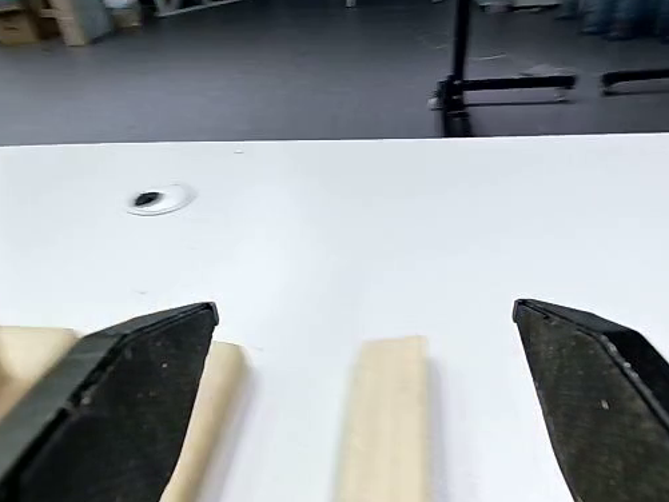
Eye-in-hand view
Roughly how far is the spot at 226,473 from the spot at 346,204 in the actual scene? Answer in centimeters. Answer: 23.5 cm.
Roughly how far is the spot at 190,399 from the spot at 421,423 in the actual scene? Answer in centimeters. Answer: 13.3 cm.
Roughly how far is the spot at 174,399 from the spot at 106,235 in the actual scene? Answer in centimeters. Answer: 32.4 cm.
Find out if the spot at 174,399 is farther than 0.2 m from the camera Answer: Nope.
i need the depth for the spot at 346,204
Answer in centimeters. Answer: 35.7 cm.
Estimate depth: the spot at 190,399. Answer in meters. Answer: 0.083 m.
